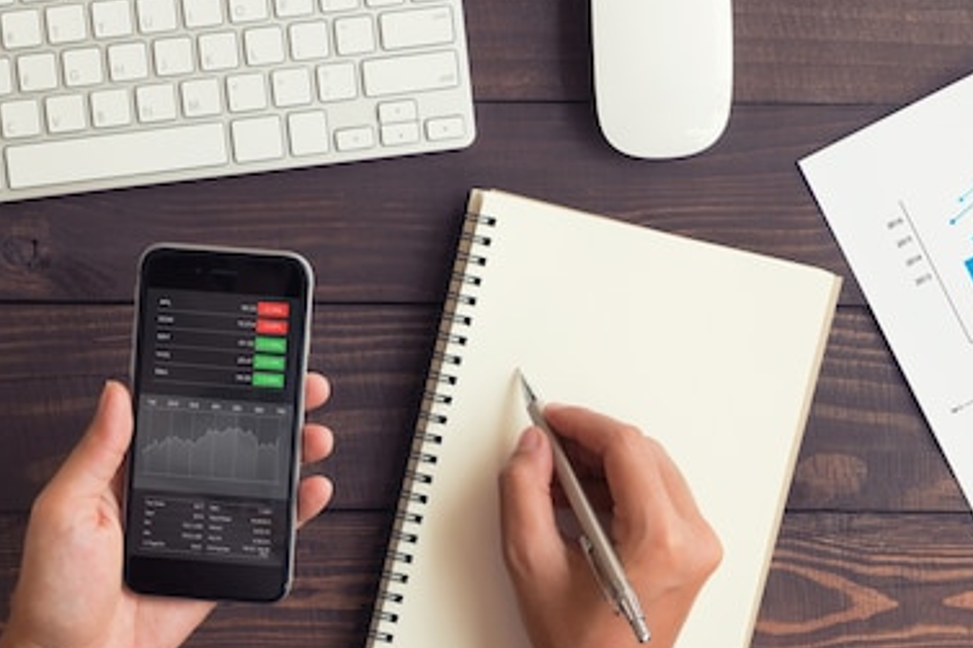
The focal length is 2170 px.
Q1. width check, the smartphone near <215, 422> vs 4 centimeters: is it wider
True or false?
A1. True

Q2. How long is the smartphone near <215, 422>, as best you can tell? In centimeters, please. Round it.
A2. I'd say 14 centimeters.

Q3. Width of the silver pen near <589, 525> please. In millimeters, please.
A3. 9 millimeters, roughly.

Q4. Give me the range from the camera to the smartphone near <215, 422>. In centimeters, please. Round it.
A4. About 86 centimeters from the camera.

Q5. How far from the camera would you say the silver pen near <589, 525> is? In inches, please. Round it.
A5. About 34 inches from the camera.

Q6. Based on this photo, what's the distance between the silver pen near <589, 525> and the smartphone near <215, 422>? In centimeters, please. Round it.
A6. That's roughly 15 centimeters.

